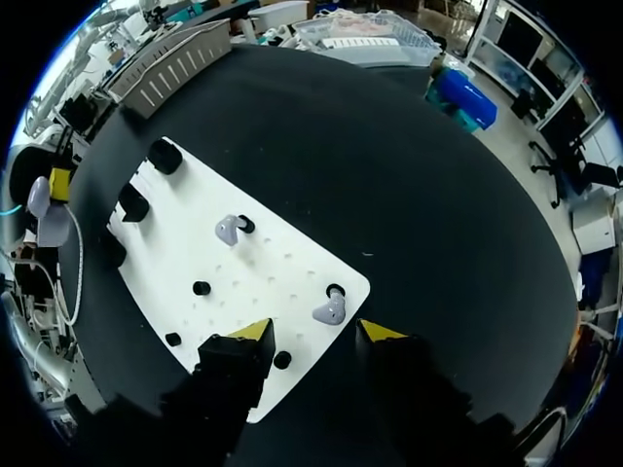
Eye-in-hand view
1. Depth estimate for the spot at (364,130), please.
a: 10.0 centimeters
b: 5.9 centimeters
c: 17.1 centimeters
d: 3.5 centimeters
c
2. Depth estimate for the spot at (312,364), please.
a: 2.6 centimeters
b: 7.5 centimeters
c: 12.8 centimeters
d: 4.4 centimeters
c
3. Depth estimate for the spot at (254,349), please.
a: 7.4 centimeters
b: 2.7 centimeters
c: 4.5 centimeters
a
